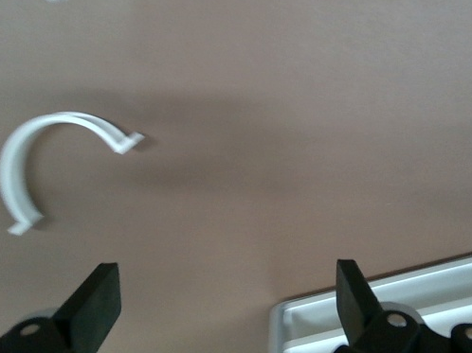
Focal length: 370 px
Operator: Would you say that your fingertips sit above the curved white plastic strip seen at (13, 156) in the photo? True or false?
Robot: False.
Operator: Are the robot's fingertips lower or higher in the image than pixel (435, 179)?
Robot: Lower.
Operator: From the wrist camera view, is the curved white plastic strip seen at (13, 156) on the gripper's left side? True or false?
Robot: True
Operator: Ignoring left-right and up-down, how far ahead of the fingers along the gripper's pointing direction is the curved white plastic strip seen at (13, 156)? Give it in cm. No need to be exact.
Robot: Approx. 27 centimetres.
